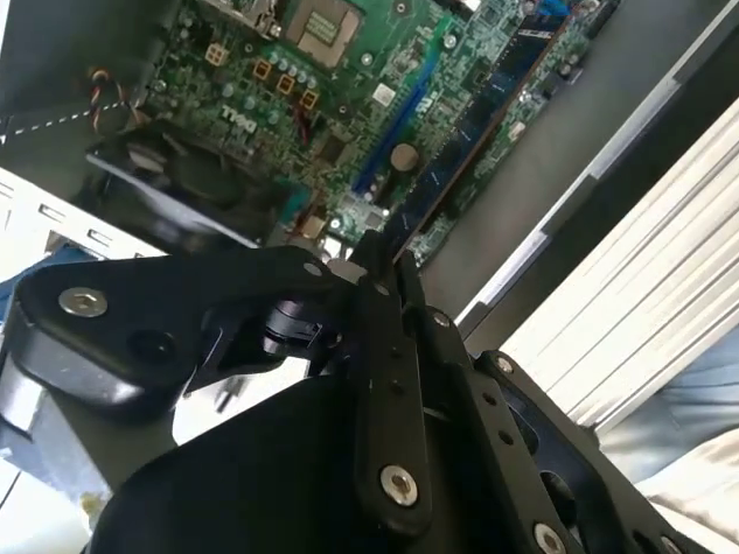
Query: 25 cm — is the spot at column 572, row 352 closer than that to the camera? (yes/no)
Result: no
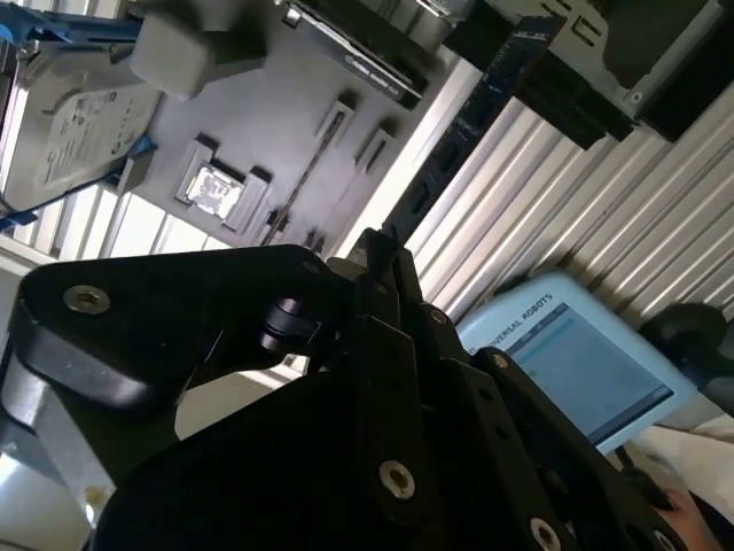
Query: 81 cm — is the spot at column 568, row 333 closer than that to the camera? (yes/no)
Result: yes
